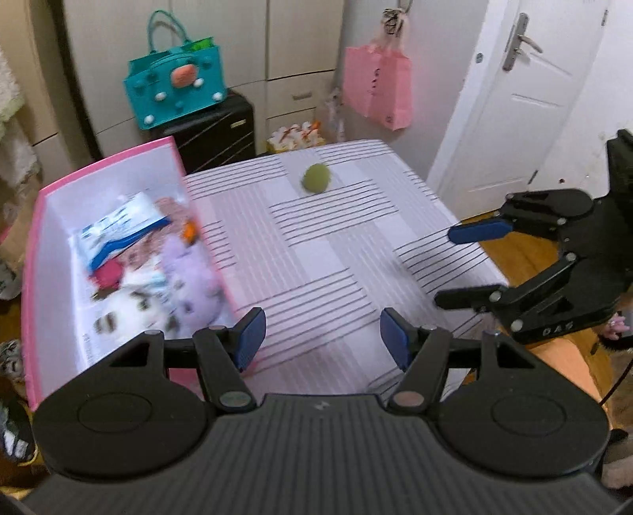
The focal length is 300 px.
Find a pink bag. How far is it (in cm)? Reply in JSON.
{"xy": [378, 89], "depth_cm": 93.7}
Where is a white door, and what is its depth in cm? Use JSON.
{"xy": [514, 103], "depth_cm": 83.5}
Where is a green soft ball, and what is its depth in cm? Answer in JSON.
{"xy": [316, 178], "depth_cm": 43.3}
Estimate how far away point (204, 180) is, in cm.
44.8
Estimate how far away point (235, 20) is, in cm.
79.0
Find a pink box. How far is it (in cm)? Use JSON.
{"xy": [103, 166], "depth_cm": 30.0}
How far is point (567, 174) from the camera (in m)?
1.19
